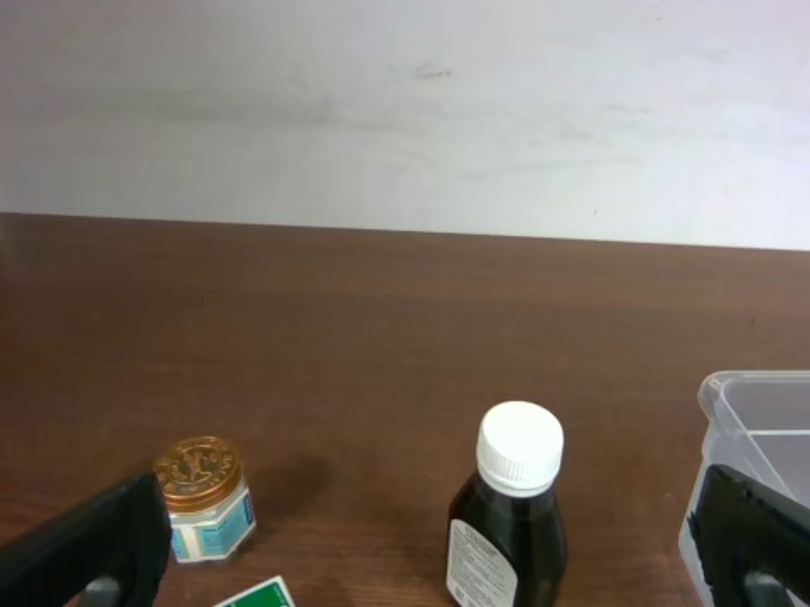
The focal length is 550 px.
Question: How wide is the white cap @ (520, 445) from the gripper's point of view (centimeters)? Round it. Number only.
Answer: 3

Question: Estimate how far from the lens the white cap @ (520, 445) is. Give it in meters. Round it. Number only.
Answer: 0.19

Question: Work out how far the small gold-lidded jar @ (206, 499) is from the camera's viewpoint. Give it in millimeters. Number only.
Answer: 241

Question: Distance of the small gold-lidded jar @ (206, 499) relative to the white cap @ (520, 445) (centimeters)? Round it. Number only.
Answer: 15

